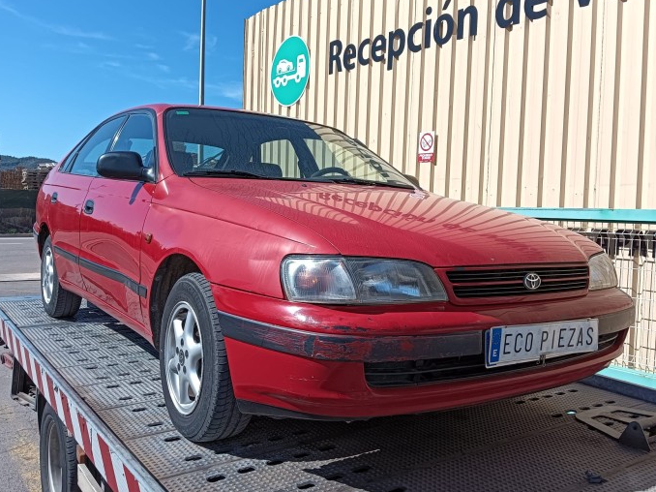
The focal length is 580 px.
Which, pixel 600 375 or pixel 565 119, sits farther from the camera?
pixel 565 119

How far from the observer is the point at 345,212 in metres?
2.12

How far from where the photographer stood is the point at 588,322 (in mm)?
2127

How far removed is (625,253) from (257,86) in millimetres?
7373

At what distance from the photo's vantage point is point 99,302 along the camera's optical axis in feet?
10.7

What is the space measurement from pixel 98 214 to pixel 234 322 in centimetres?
164

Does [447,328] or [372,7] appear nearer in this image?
[447,328]

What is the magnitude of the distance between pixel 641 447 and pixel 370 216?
1.28 m

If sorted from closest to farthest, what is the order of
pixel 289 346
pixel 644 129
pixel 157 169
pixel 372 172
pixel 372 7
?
pixel 289 346 → pixel 157 169 → pixel 372 172 → pixel 644 129 → pixel 372 7

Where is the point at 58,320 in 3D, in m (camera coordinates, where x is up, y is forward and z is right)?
(-0.49, 3.94, -1.80)

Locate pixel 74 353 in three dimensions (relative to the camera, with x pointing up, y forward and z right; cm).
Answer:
(-57, 312, -134)

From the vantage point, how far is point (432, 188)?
6487 millimetres

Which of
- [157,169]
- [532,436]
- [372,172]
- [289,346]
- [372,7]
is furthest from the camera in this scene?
[372,7]

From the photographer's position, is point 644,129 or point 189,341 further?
point 644,129

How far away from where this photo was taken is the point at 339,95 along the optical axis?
805 centimetres

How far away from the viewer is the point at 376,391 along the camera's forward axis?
1.75 meters

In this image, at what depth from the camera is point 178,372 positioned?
88.0 inches

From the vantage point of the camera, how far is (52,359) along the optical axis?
117 inches

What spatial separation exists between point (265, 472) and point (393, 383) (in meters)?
0.50

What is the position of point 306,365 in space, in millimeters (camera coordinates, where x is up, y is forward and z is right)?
(-353, 1730, -64)

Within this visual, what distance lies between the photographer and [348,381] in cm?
173

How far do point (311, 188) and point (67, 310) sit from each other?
2242 millimetres

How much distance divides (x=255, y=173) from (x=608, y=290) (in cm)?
163
